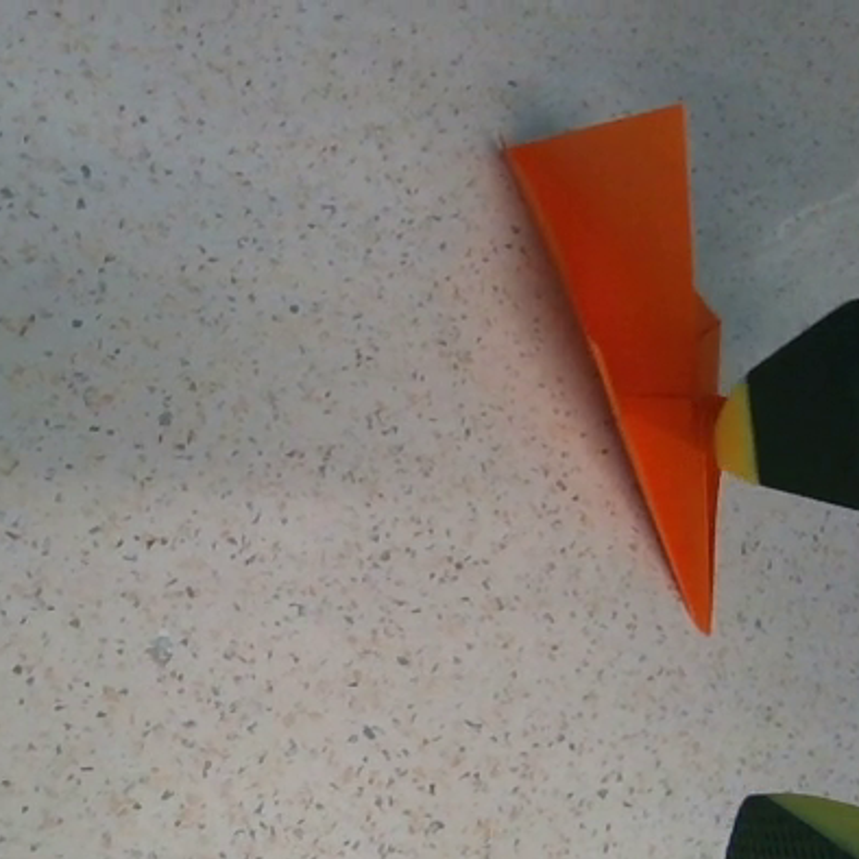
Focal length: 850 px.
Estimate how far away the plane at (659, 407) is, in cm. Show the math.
Real size ≈ 19.8 cm
Edges: (593, 127), (712, 625)
Apparent size = √((712 - 593)² + (625 - 127)²) = 512 px
Distance = focal length × real size / apparent size = 850 × 19.8 / 512 = 32.9 cm
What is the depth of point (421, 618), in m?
0.288
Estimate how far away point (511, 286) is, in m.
0.334
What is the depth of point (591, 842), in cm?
29.8
